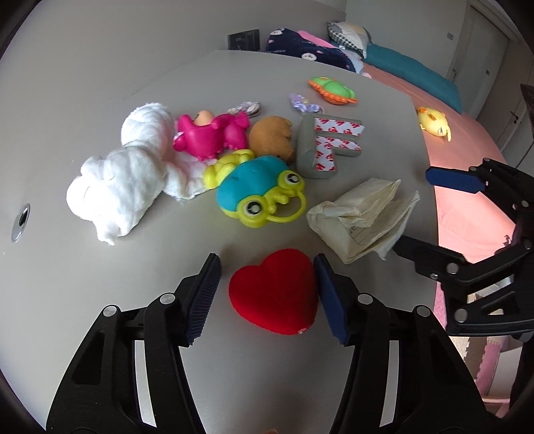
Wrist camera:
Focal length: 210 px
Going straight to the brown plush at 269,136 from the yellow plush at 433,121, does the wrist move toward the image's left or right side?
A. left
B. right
A
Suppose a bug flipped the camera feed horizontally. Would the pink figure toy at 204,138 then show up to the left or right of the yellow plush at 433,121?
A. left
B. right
B
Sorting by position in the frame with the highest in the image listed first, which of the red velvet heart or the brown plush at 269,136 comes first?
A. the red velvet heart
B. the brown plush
B
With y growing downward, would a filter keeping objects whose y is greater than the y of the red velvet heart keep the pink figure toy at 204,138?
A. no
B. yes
A
